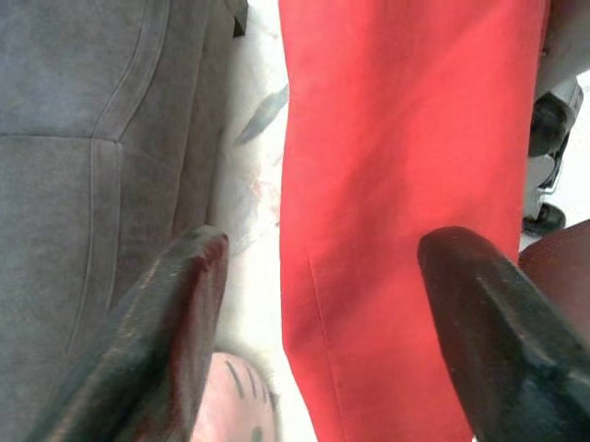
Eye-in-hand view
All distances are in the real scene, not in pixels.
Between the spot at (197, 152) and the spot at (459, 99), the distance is 29.0in.
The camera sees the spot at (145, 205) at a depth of 23.7in.
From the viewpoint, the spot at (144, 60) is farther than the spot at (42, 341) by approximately 5.8in.
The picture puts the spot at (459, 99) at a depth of 4.1in.
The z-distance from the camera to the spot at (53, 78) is 22.4in.
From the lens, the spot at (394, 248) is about 4.3in away.
